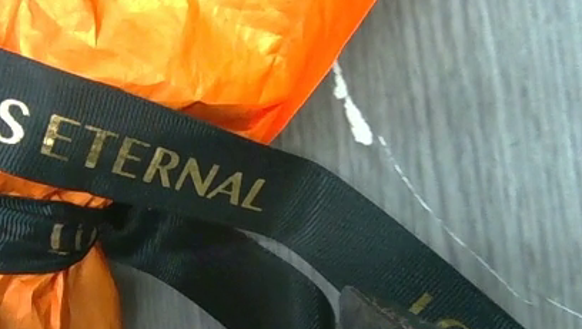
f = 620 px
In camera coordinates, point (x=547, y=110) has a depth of 16.1 cm.
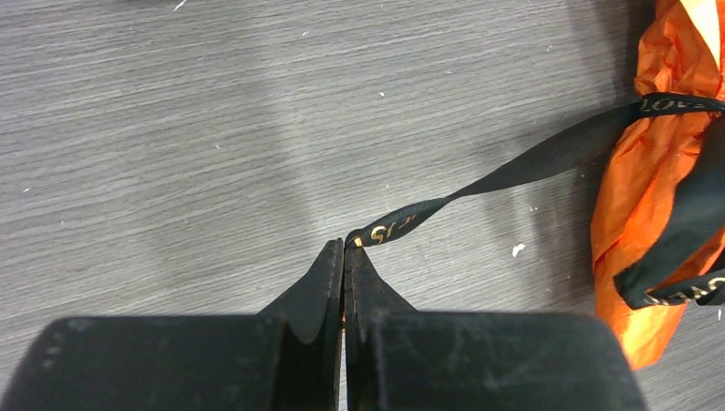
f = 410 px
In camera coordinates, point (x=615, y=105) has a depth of 27.7 cm.
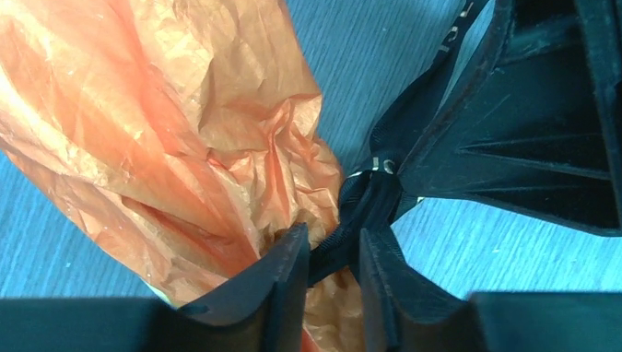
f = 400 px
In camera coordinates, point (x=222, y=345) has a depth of 4.9 cm.
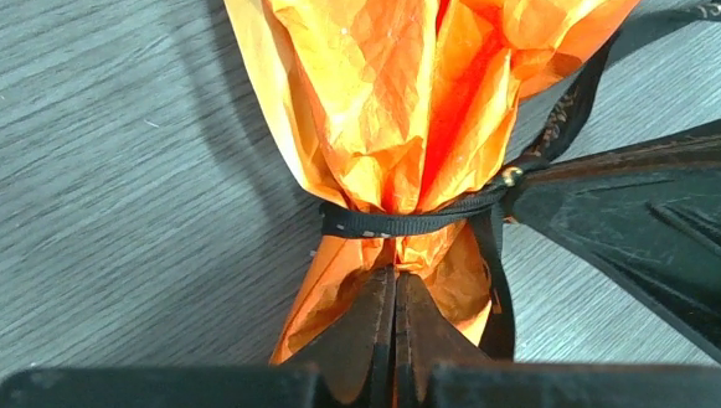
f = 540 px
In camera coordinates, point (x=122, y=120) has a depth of 13.4 cm.
